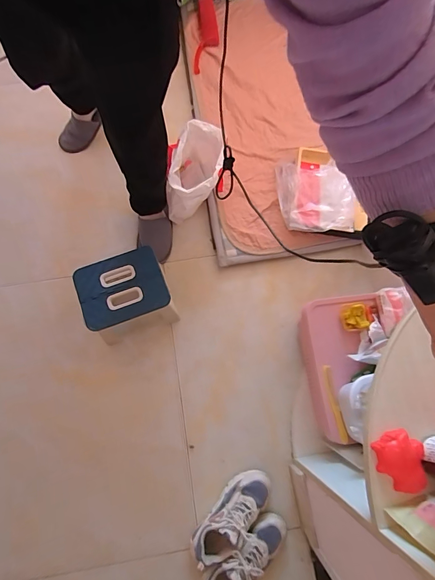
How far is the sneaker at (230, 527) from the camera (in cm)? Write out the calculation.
Edges: (265, 473), (198, 569)
True size across the line of sight ≈ 30.2 cm
Size in pixels = √((265 − 198)² + (569 − 473)²) = 117 px
Focal length ≈ 350 px
Depth = focal length × true size / size in pixels = 350 × 30.2 / 117 = 90.3 cm
